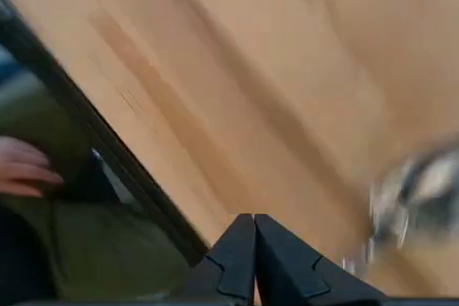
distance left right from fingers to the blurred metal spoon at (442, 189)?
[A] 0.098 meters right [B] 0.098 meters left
A

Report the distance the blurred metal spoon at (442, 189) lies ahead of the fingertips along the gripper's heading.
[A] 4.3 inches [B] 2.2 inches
B

